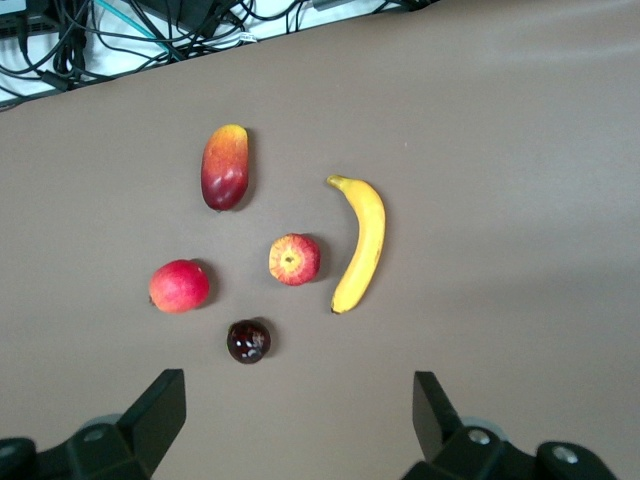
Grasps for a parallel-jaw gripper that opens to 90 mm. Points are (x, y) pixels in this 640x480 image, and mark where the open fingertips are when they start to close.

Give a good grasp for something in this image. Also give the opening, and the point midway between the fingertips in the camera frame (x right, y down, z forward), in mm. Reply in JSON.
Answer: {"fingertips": [[290, 227], [305, 290]], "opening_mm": 89, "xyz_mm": [-35, 20, 528]}

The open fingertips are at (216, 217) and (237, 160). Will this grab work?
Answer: No

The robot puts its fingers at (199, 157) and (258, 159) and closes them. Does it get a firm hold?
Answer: Yes

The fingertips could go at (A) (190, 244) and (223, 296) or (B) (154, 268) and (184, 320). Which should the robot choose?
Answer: B

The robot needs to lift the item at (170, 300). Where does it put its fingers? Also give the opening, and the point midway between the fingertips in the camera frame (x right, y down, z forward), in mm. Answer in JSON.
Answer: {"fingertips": [[173, 255], [187, 316]], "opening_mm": 90, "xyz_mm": [-204, 60, 554]}

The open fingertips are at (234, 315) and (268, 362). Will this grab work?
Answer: Yes

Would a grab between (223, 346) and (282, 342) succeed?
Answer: Yes

